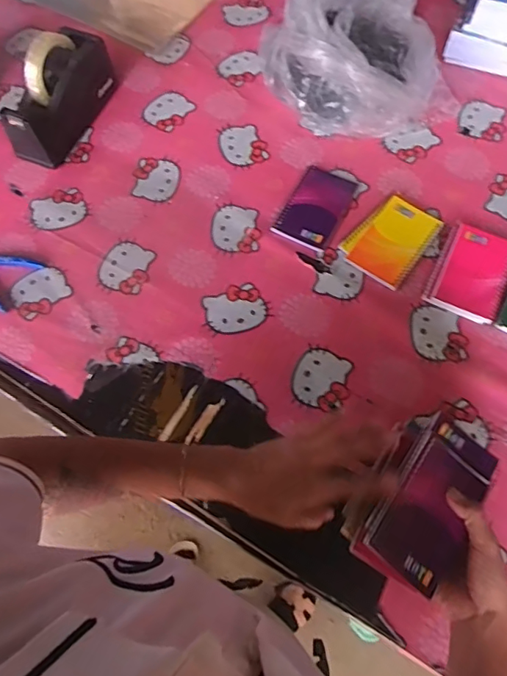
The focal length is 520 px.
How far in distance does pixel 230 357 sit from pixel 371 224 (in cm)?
28.1

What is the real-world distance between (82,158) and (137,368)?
0.381 m

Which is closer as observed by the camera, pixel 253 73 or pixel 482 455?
pixel 482 455

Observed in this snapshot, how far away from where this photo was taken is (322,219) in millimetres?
765

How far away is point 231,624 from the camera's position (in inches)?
12.87

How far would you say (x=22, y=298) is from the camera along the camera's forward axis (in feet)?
2.412

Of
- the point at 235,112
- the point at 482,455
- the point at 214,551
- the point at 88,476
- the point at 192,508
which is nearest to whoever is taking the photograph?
the point at 88,476

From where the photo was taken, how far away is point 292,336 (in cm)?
69.4

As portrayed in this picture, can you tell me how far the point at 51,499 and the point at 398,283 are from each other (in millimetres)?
505

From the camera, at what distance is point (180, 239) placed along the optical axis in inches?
30.09

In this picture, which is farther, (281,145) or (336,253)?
(281,145)

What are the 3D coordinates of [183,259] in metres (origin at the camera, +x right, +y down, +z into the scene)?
(-0.102, -0.114, 0.750)

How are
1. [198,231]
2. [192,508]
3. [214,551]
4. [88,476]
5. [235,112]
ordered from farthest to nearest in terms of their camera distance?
[214,551] > [235,112] > [198,231] > [192,508] > [88,476]

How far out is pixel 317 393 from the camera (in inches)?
26.11

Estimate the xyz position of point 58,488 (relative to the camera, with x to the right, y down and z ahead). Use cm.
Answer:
(-17.3, 13.4, 46.0)

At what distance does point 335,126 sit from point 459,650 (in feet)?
2.336

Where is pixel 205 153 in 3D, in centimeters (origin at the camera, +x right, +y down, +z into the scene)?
(-7.7, -29.3, 82.6)

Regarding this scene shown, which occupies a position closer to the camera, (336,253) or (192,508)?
(192,508)

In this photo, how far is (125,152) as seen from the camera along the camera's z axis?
32.81 inches

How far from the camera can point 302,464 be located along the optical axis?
514 millimetres

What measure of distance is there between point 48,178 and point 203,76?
32.6 cm

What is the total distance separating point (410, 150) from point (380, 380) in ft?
1.278

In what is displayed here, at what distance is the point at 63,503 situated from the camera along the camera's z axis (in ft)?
1.560
